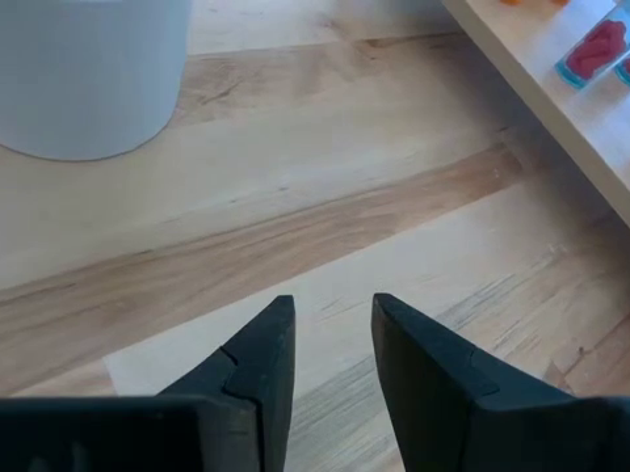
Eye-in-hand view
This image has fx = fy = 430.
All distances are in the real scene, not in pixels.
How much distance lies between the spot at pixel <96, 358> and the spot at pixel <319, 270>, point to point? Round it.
9 cm

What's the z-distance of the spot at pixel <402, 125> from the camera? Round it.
25 cm

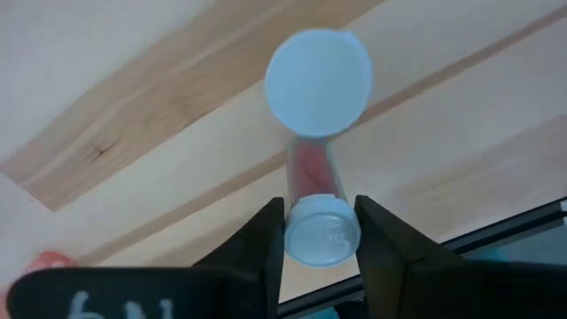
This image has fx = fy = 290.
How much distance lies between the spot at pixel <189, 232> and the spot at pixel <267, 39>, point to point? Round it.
12 cm

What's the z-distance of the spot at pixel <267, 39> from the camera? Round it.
12 cm

